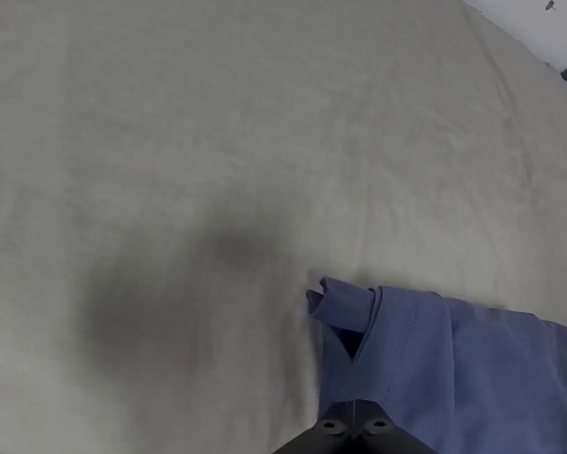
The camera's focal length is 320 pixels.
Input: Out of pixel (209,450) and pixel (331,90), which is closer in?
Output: pixel (209,450)
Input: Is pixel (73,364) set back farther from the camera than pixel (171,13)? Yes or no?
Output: No.
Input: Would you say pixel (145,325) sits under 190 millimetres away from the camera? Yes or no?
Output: Yes.
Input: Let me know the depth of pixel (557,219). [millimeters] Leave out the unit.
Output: 275
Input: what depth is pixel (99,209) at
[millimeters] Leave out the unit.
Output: 166
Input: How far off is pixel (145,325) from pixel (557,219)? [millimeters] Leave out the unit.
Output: 405
